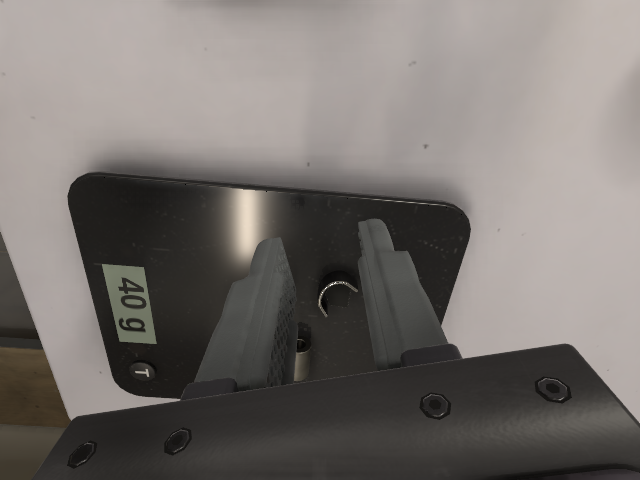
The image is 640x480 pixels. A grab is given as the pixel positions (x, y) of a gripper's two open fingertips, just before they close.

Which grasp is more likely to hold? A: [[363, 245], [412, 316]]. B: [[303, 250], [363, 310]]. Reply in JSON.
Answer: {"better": "B", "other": "misses"}

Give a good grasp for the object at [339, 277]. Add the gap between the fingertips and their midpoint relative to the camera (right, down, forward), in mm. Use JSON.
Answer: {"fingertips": [[306, 268], [352, 301]], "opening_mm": 36, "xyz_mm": [6, 27, 211]}

